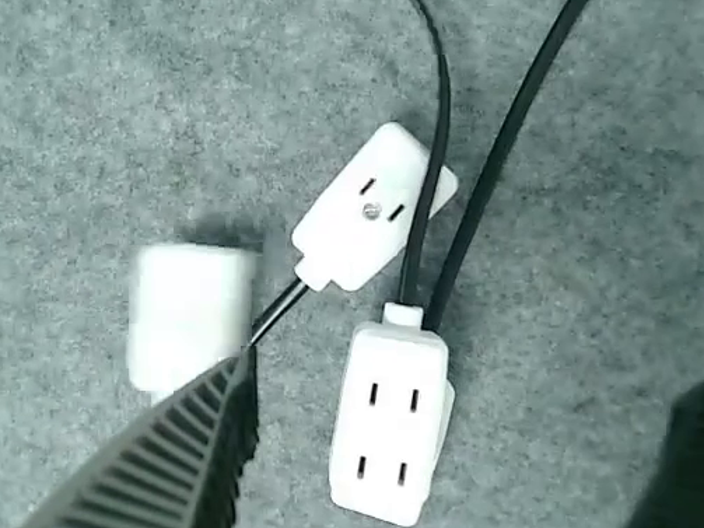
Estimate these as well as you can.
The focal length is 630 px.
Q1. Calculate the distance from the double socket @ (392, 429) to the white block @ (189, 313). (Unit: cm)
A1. 7.3 centimetres

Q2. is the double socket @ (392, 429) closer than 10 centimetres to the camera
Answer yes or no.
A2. No

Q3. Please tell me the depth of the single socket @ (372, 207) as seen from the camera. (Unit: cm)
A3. 19.4 centimetres

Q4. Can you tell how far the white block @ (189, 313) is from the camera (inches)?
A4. 7.8 inches

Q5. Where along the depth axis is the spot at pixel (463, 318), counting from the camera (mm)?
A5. 219 millimetres

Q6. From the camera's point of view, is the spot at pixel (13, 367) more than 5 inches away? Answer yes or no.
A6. Yes

